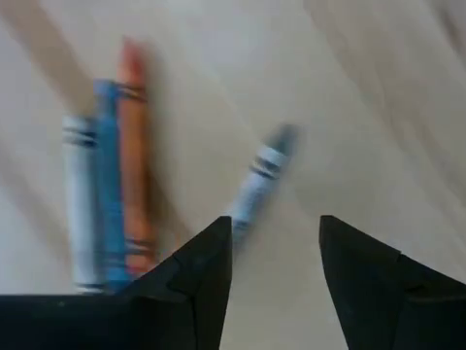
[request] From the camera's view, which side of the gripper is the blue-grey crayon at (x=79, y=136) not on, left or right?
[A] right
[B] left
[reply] A
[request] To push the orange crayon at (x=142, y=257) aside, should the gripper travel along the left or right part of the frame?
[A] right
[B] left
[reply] B
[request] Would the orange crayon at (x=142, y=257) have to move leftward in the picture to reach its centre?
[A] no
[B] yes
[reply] A
